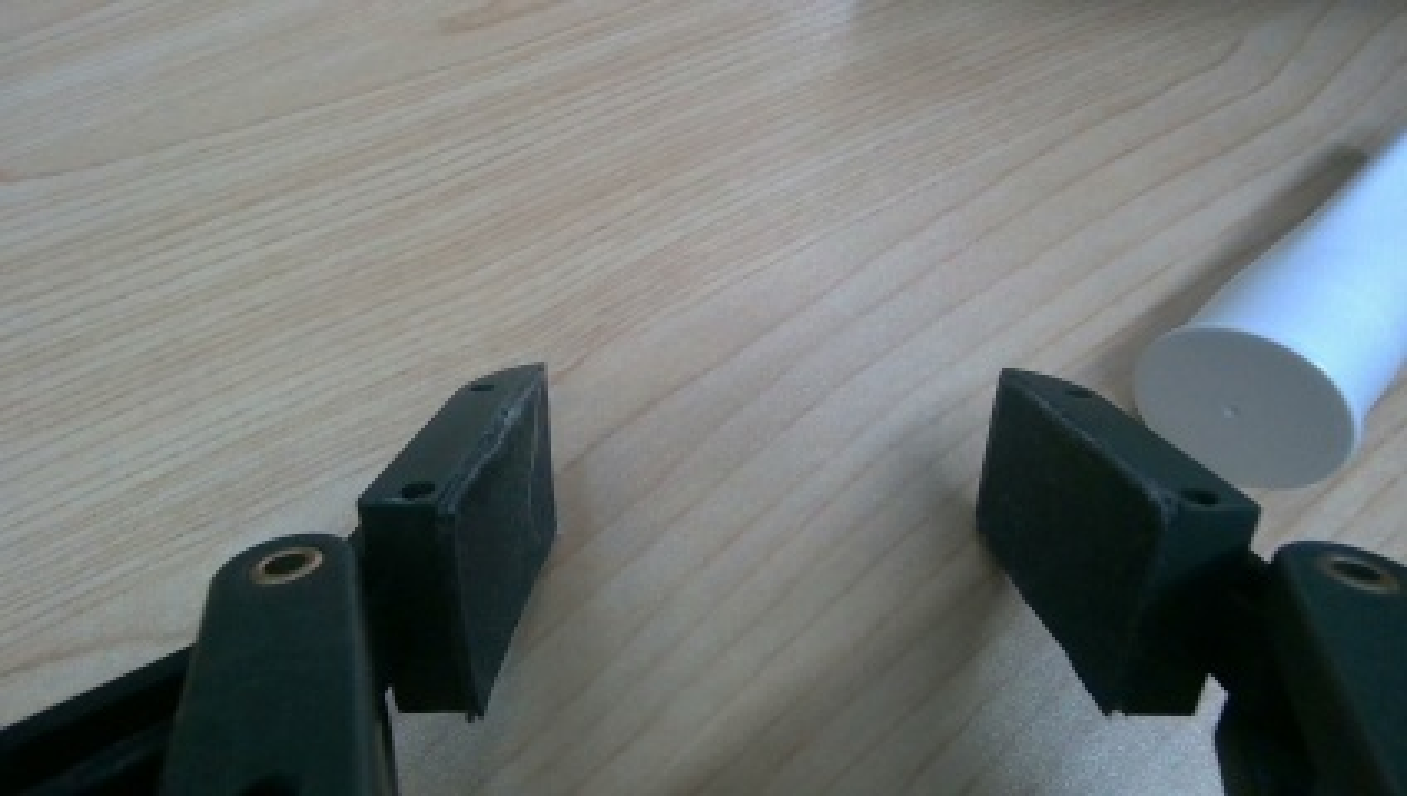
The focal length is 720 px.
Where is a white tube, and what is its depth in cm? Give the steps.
Position in the image: (1312, 313)
Edges: (1259, 257), (1378, 399)
Size in pixels = √((1378 - 1259)² + (399 - 257)²) = 185 px
Actual size ≈ 2.5 cm
Depth = focal length × actual size / size in pixels = 720 × 2.5 / 185 = 9.7 cm
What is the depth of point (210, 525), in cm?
10.5
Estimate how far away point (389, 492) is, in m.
0.06
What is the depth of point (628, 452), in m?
0.11
